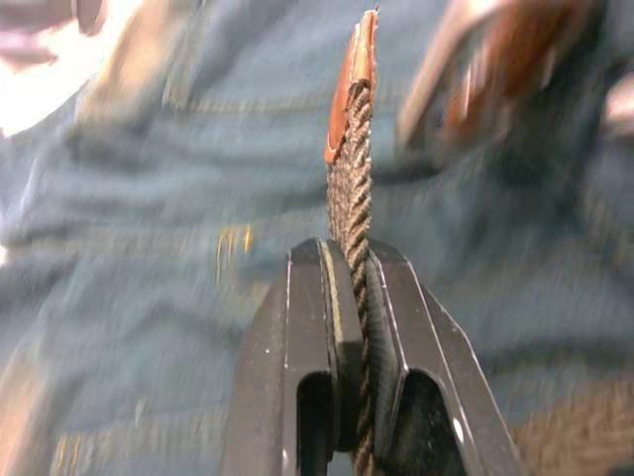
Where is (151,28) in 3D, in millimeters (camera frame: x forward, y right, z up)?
(242, -101, 129)

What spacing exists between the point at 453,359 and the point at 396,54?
172 mm

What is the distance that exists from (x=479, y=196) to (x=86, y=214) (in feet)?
0.647

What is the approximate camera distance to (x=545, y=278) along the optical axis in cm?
11.5

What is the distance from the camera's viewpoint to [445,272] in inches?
5.04

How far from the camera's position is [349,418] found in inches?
2.54

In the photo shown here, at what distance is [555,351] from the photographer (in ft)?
0.351

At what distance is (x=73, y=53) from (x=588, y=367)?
55.6 centimetres

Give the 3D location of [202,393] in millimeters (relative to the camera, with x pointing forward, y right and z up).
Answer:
(148, -42, -60)

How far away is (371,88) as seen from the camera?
0.086 meters

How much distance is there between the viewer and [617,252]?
0.359 ft

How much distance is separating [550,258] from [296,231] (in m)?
0.090

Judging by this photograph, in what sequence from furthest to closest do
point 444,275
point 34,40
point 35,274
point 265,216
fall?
point 34,40 > point 35,274 > point 265,216 > point 444,275

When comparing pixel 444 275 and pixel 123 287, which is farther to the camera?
pixel 123 287

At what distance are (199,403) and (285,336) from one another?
10.4 cm

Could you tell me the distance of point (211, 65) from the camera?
0.770ft

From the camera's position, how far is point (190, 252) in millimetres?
182

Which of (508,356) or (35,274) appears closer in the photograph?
(508,356)

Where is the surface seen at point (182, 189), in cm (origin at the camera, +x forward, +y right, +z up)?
(20.2, -6.8, 2.4)

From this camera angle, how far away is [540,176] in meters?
0.130

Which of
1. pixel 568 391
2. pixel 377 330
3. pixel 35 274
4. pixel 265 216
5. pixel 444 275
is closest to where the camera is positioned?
pixel 377 330

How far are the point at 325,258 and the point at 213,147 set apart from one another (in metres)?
0.152

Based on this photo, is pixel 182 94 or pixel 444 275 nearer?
pixel 444 275
